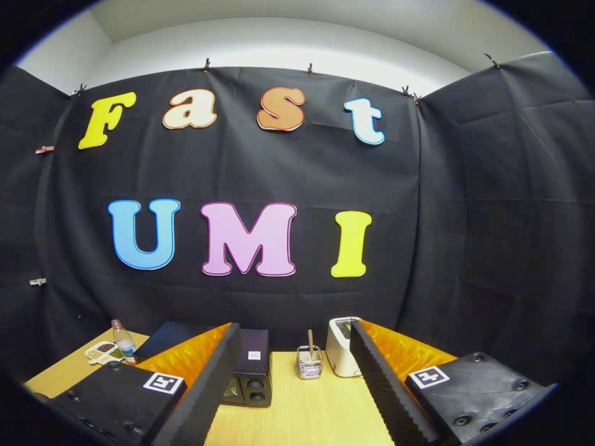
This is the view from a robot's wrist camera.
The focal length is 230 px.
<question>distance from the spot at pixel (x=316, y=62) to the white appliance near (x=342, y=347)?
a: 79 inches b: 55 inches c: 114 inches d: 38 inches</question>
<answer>b</answer>
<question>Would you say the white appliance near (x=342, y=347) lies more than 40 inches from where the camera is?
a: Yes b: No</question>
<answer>b</answer>
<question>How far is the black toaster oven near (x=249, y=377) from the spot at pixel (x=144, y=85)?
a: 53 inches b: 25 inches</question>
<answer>a</answer>
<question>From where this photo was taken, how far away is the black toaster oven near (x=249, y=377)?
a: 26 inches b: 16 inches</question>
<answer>b</answer>
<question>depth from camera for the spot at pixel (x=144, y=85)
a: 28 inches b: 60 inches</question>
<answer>a</answer>
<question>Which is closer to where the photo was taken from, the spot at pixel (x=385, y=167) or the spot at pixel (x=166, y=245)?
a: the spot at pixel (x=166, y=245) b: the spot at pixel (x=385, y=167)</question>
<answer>a</answer>
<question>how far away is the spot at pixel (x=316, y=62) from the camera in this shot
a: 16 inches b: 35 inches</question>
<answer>b</answer>
